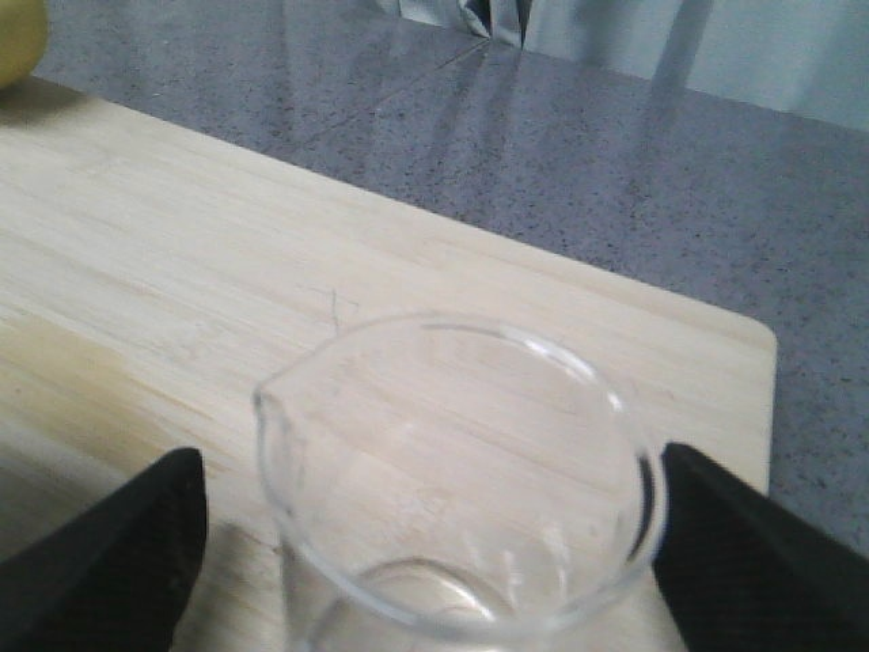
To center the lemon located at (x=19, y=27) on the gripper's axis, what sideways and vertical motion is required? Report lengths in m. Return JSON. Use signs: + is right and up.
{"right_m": -0.157, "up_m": 0.082}
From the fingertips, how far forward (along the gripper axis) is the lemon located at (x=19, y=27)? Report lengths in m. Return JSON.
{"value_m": 0.179}
